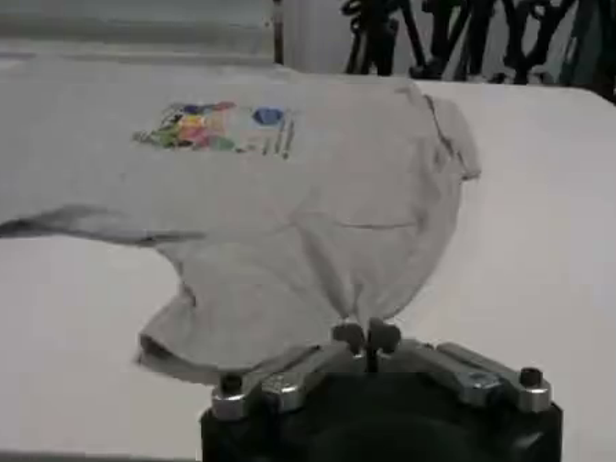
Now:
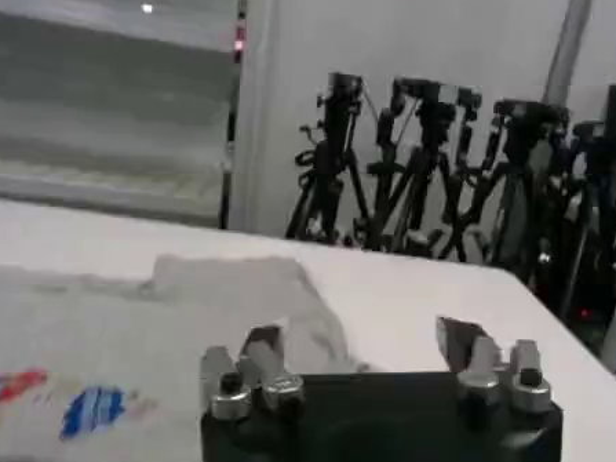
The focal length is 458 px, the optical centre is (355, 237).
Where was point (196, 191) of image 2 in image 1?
[248, 50]
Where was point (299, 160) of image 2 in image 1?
[346, 9]
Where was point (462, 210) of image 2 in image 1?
[526, 48]
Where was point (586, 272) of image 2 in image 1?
out of view
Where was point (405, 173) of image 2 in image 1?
[464, 7]
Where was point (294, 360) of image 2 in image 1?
[382, 165]
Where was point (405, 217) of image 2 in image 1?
[465, 60]
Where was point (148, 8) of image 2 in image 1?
out of view
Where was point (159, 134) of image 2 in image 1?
out of view
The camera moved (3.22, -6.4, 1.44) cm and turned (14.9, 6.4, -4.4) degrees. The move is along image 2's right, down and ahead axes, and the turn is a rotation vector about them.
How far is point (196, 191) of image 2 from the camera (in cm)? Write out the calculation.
In image 1: (248, 50)
Lens distortion: small
With the camera's turn undone = (248, 50) rotated by (-14.9, -6.4, 4.4) degrees = (212, 166)
Shift in y = 166 - 191 = -25 px
Pixels from centre = 166 - 237 = -71 px
Depth = (focal length * move down - pixels from centre * move ahead) / shift = (458 * (-6.4) - (-71) * 1.44) / (-25) = (-2931.2 - (-102.24)) / (-25) = -2828.96 / (-25) = 113.2 cm
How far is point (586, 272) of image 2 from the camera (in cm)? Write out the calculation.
In image 1: out of view, so can't triangulate
Depth: about 132.0 cm
